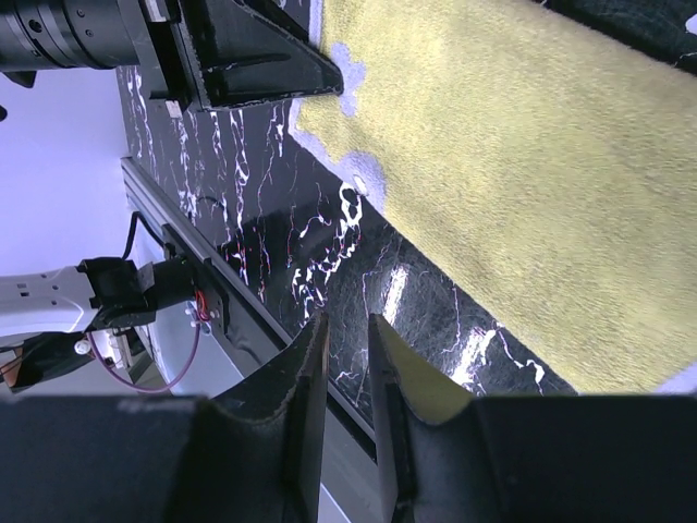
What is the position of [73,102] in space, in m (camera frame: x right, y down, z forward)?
(-0.436, -0.254, 0.657)

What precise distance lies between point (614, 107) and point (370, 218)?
160 millimetres

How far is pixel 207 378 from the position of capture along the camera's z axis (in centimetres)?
71.1

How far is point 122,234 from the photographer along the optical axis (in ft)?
2.755

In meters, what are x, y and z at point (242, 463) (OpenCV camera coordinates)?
(-0.013, 0.023, 0.049)

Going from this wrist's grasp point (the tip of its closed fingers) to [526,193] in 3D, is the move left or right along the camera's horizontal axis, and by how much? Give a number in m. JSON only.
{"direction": "right", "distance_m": 0.077}

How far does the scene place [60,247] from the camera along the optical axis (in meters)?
0.776

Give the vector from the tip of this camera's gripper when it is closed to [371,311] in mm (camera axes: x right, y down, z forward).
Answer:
(16, 14, 168)

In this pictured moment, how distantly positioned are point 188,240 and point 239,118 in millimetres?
258

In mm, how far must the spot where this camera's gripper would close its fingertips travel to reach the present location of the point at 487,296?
94

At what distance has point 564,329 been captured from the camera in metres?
0.187

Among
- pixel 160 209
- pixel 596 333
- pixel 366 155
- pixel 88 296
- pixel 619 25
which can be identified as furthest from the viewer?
pixel 160 209

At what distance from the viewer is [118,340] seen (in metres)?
1.400

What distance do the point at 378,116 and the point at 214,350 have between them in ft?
1.665

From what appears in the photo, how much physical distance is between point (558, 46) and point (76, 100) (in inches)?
28.84

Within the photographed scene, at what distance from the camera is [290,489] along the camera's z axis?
64 mm

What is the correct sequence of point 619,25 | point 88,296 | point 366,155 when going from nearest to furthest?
point 619,25, point 366,155, point 88,296

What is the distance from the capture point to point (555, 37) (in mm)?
160

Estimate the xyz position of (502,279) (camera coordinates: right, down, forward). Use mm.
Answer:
(71, 6, 203)

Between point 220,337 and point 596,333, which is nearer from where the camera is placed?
point 596,333

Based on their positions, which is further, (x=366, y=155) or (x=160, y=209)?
(x=160, y=209)

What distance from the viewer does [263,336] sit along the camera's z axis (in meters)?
0.486

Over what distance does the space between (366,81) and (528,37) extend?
9.1cm

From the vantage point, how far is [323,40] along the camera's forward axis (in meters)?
0.239

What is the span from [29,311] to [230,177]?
0.248 metres

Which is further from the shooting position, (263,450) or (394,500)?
(394,500)

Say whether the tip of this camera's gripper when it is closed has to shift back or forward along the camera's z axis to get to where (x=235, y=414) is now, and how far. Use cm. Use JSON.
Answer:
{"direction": "back", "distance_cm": 10.7}
